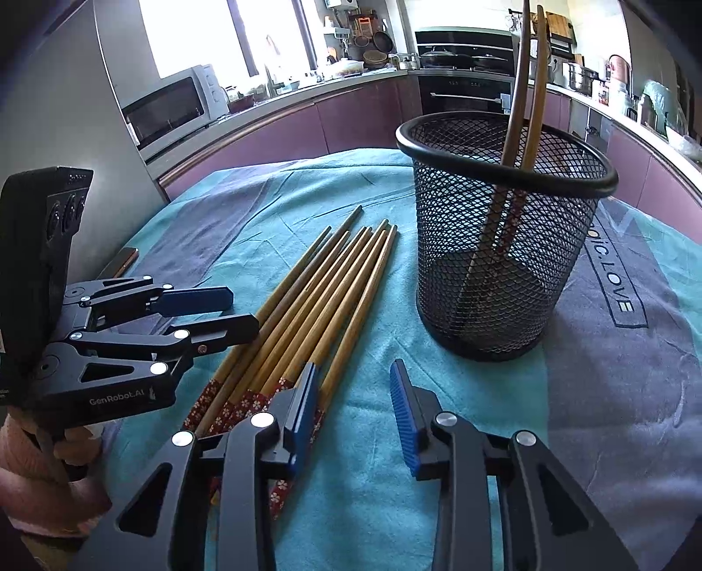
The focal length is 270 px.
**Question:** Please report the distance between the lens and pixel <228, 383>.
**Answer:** It's 13.4 cm away.

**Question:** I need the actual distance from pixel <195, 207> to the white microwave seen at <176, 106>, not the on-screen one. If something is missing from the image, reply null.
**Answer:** ~64.1 cm

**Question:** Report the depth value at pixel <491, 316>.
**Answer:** 10.3 cm from the camera.

